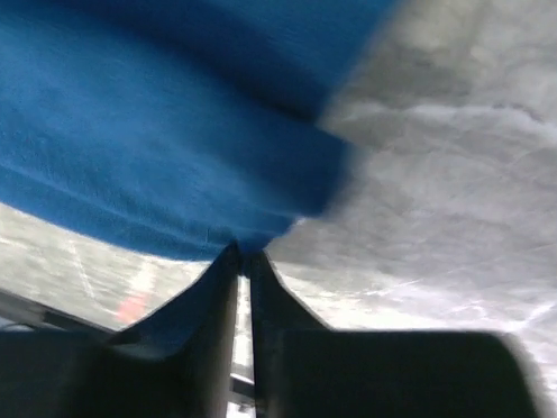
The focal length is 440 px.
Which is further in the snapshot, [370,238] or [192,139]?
[370,238]

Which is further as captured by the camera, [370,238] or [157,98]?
[370,238]

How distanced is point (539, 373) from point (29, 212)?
0.652 ft

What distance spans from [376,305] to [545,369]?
7.2cm

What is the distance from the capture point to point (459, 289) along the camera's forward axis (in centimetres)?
13.7

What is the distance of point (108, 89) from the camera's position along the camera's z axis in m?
0.09

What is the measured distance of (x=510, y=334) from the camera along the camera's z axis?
0.15m

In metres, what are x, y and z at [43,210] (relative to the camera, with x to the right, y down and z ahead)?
(-0.075, 0.001, 0.138)

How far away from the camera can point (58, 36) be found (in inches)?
3.14

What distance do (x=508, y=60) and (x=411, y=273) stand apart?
0.08 meters

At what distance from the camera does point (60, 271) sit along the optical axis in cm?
23.9

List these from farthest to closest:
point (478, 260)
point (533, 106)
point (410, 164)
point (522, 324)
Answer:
1. point (522, 324)
2. point (478, 260)
3. point (410, 164)
4. point (533, 106)

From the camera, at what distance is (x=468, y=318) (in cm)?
15.3

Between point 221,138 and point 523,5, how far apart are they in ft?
0.19

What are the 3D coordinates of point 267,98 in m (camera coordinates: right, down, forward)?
(-0.002, -0.022, 0.088)

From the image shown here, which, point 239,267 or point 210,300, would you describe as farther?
point 239,267

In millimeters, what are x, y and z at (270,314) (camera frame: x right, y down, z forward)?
(-2, 21, 88)

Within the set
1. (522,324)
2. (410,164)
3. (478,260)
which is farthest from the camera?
(522,324)

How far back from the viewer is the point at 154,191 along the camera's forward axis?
0.392 ft

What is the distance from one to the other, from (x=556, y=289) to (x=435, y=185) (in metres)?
0.05

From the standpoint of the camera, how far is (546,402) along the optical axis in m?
0.21

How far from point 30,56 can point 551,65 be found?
0.09 meters

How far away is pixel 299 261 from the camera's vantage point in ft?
0.49
